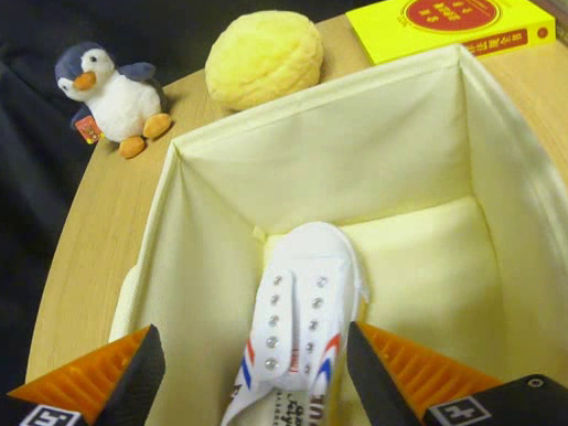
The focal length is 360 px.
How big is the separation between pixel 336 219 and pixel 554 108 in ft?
0.898

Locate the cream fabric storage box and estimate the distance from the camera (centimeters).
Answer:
(531, 214), 13.9 centimeters

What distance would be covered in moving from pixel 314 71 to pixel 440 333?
359mm

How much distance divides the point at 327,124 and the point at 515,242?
137 millimetres

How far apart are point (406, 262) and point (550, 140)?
20.2 cm

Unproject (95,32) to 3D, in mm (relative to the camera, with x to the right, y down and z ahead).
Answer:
(-438, -483, 667)

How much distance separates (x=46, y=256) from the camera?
2.850 ft

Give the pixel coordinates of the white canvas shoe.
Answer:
(291, 348)

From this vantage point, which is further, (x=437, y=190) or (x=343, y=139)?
(x=437, y=190)

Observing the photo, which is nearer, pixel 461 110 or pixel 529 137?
pixel 529 137

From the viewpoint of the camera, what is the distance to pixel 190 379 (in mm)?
194

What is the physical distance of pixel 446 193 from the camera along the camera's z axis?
0.273m

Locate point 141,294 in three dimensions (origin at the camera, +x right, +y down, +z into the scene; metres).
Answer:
(-0.074, 0.051, 0.178)

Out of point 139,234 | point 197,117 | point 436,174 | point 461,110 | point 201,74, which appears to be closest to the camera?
point 461,110

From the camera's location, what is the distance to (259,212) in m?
0.298

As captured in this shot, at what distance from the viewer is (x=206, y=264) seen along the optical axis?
0.781 ft

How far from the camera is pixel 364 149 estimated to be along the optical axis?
0.744 feet

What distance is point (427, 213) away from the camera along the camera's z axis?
291 mm

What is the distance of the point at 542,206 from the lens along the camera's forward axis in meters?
0.123
